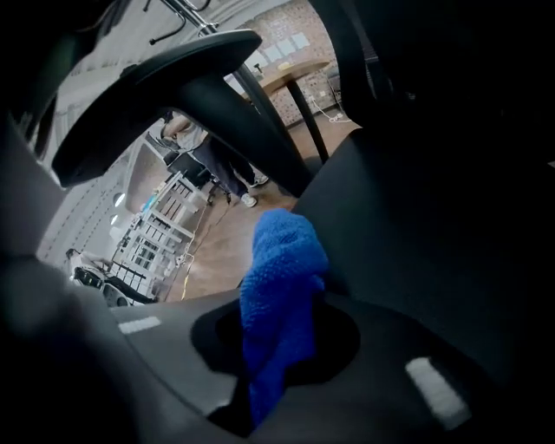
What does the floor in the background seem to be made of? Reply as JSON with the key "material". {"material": "wood"}
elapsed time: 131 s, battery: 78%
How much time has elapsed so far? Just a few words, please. 131 seconds
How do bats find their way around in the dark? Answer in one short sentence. Many bats use echolocation, making calls and listening for the echoes.
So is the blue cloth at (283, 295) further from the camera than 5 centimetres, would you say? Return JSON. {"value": true}
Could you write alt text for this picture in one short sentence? A tilted wrist-camera view of a blue cloth beside a black chair, with people in a workspace behind.
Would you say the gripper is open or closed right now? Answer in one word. Closed
